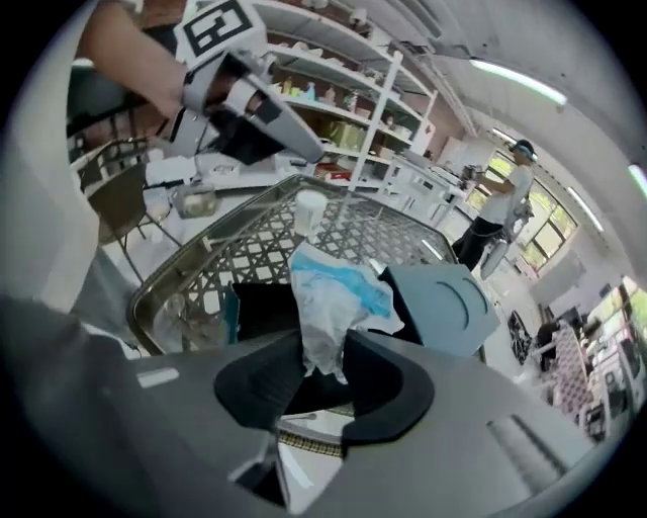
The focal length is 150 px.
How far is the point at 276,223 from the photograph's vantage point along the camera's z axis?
0.333 meters

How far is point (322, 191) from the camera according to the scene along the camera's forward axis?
0.484 m

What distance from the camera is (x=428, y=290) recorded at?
19.2cm

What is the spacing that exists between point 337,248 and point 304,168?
1.441m

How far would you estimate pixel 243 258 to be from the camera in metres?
0.250

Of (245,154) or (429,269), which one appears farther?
(429,269)

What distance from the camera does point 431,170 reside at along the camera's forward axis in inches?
48.16

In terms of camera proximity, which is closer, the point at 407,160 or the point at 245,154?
the point at 245,154

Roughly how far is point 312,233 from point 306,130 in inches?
8.32

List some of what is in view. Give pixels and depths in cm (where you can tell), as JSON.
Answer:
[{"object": "lid", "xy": [445, 301], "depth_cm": 18.6}, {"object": "box", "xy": [263, 308]}]

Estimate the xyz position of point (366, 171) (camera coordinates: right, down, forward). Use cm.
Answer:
(78.3, -158.8, 265.7)

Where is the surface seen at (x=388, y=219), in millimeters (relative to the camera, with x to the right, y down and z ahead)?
(209, -117, 477)

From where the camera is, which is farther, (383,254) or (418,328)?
(383,254)

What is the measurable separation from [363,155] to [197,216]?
199.7 centimetres

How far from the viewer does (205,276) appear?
0.683 feet

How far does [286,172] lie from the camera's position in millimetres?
1454

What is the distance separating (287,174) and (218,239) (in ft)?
4.827

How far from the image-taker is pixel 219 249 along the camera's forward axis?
246 millimetres
